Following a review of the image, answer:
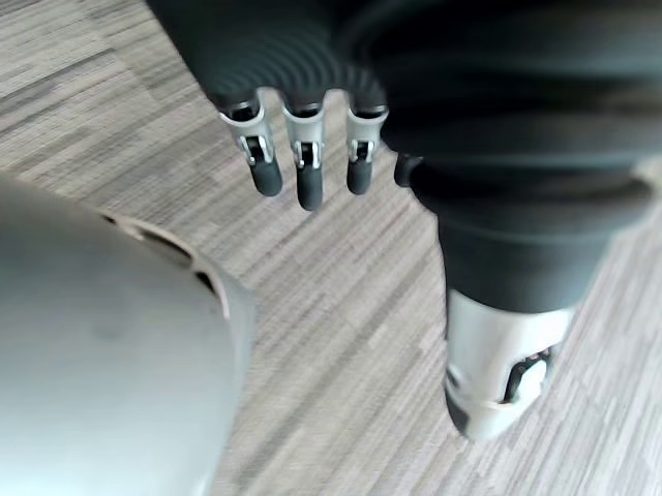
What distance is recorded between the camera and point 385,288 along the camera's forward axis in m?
0.642

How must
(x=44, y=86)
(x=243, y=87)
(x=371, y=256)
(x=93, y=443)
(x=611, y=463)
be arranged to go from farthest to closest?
(x=611, y=463) → (x=371, y=256) → (x=44, y=86) → (x=243, y=87) → (x=93, y=443)

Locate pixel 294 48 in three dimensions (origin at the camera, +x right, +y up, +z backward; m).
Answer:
(-0.015, 0.067, -0.101)

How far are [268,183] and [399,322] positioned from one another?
516 mm

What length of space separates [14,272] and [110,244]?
0.096 ft

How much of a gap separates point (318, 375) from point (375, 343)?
13.4 cm

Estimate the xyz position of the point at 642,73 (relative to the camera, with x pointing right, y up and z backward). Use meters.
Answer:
(0.071, 0.043, -0.073)

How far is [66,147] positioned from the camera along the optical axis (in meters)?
0.418

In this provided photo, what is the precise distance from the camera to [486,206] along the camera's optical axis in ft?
0.211

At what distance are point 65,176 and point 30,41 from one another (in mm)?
187

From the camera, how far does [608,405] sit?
3.439 ft

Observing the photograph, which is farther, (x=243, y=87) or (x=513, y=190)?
(x=243, y=87)

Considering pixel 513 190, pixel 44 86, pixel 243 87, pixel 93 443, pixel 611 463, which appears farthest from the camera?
pixel 611 463

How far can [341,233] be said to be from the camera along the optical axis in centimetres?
60.2

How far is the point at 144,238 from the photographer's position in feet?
0.414

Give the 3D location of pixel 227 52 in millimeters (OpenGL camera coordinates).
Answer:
(-40, 72, -110)

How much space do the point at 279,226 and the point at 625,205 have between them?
49.6 centimetres

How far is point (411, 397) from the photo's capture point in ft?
2.140

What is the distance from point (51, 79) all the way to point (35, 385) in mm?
535

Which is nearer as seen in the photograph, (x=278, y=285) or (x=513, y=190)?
(x=513, y=190)

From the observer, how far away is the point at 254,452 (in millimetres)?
495

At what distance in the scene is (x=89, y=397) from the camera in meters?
0.086

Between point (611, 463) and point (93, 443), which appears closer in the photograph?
point (93, 443)
